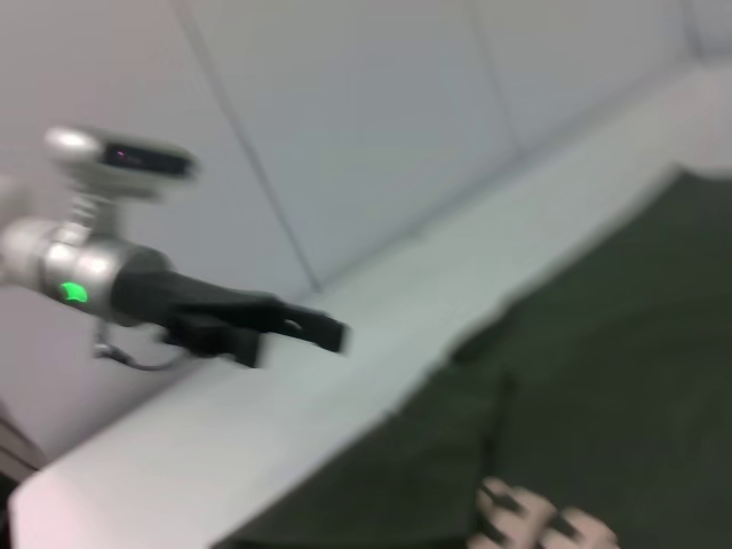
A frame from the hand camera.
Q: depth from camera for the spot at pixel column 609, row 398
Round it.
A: 0.49 meters
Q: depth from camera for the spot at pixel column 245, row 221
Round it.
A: 0.90 meters
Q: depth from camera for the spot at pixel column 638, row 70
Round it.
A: 1.14 meters
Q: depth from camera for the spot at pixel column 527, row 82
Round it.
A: 1.06 meters
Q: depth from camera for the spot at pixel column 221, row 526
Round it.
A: 0.57 meters
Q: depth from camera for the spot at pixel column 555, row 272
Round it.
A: 0.68 meters
